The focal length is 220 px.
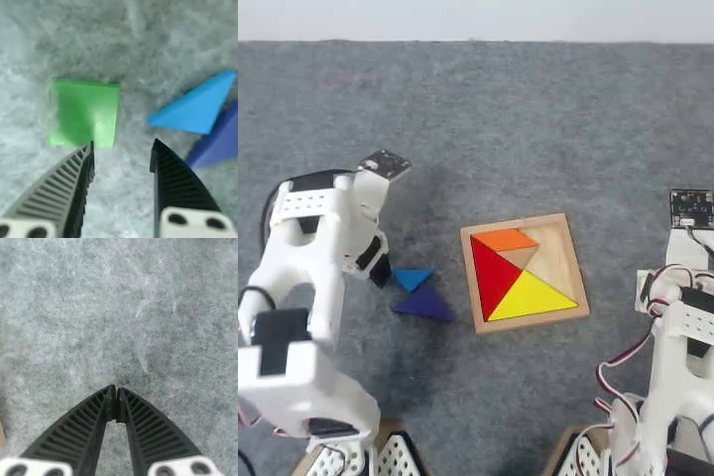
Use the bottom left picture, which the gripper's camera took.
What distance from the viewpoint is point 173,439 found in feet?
0.294

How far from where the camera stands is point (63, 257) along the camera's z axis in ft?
0.480

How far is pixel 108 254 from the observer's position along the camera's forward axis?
148 millimetres

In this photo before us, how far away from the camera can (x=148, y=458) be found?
0.267ft

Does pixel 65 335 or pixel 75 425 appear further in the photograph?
pixel 65 335

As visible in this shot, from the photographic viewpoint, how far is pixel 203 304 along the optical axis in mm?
152

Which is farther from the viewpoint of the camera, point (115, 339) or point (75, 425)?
point (115, 339)

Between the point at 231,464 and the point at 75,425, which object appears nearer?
the point at 75,425

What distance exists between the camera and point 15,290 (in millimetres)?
145

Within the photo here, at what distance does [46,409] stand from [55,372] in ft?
0.079

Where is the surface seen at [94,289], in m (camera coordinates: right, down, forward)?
(-0.016, -0.044, 0.148)

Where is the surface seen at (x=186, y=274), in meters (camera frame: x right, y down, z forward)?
(0.046, -0.056, 0.151)

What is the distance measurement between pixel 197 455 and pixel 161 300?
0.331 feet

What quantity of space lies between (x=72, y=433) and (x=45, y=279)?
100 millimetres

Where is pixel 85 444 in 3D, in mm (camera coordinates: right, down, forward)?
(-13, 34, 88)

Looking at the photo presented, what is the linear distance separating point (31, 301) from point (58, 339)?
29mm

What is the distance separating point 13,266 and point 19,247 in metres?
0.013

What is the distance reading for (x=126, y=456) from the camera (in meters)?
0.148

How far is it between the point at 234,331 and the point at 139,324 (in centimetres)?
6.6

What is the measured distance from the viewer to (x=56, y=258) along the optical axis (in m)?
0.146

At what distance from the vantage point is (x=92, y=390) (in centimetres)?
14.8
